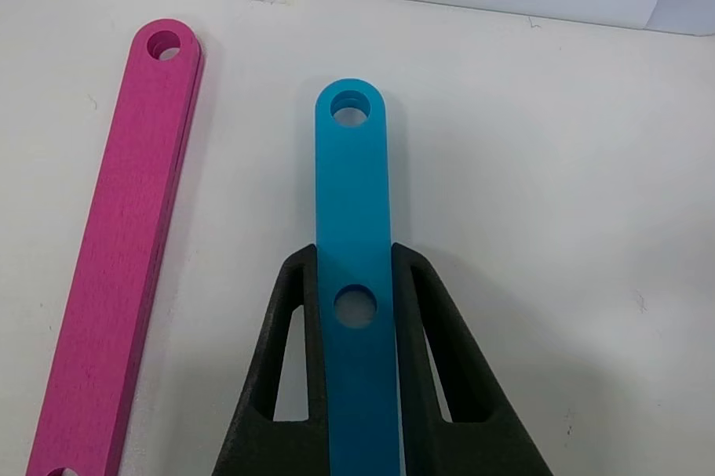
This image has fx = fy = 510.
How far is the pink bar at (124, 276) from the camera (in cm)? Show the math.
True size ≈ 1.9 cm
Opposite edges: (76, 266), (156, 284)
Size in pixels = √((156 − 76)² + (284 − 266)²) = 82 px
Distance from the camera = focal length × true size / size in pixels = 510 × 1.9 / 82 = 11.8 cm
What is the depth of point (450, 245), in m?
0.119
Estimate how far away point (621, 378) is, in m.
0.112
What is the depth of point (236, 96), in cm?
13.1
